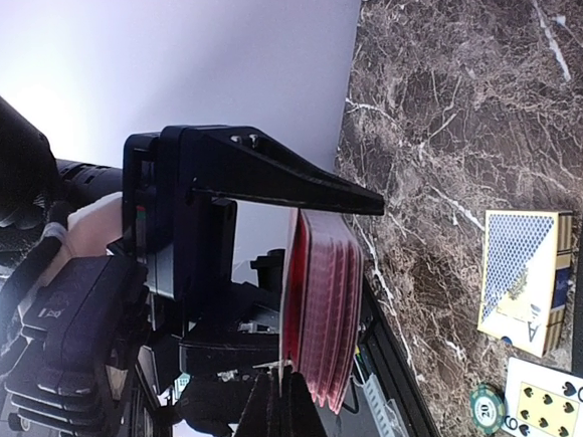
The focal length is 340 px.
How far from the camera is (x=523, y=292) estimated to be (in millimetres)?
184

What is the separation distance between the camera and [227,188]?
0.118 meters

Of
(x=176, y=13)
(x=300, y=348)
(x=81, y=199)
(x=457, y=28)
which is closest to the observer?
(x=300, y=348)

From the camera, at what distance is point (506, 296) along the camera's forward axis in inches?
7.81

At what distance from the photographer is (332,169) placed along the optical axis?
0.632 m

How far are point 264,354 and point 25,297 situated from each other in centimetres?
10.1

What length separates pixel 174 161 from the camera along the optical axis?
0.384 feet

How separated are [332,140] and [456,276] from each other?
38.1cm

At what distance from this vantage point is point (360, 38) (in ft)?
1.474

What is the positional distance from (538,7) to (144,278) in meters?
0.277

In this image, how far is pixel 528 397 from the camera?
7.23 inches

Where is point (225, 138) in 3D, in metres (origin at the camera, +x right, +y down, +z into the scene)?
(-0.024, -0.029, 0.120)

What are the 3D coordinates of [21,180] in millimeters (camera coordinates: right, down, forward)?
(-119, -16, 119)

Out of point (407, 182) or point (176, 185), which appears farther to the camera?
point (407, 182)

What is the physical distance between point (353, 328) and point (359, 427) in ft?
1.530

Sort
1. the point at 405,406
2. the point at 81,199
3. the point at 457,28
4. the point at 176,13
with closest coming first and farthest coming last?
1. the point at 81,199
2. the point at 457,28
3. the point at 405,406
4. the point at 176,13

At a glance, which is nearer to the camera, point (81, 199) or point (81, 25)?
point (81, 199)

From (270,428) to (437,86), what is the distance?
1.048ft

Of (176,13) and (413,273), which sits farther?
(176,13)

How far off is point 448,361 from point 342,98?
44.2 cm

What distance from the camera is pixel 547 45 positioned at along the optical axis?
165mm

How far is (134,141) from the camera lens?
0.393 ft

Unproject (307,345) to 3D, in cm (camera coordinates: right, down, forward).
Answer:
(0.5, 3.9, 10.1)
